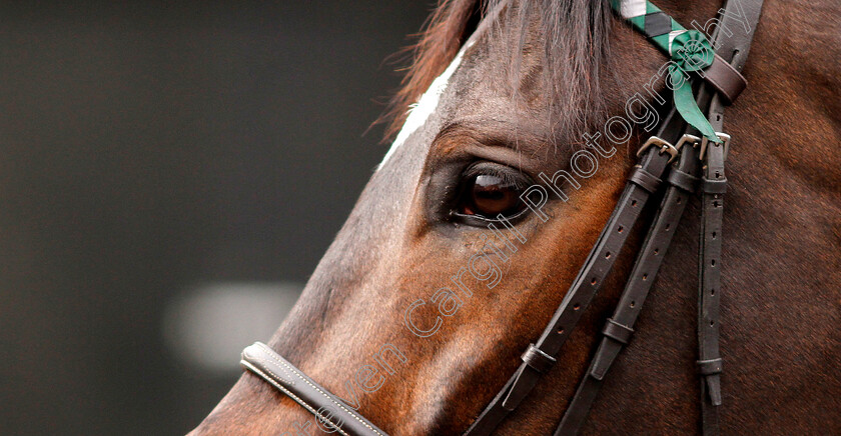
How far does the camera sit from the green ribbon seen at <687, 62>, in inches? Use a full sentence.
The green ribbon seen at <687, 62> appears at a camera distance of 26.1 in.

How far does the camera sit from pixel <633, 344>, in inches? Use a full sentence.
Pixel <633, 344> appears at a camera distance of 25.8 in.

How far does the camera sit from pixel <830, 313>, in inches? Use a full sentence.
Pixel <830, 313> appears at a camera distance of 25.7 in.

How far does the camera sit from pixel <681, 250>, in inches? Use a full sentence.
Pixel <681, 250> appears at a camera distance of 25.9 in.

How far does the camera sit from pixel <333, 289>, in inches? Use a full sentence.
Pixel <333, 289> appears at a camera distance of 28.3 in.

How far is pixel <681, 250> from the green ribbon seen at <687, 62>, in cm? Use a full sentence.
Pixel <681, 250> and the green ribbon seen at <687, 62> are 13.8 cm apart.

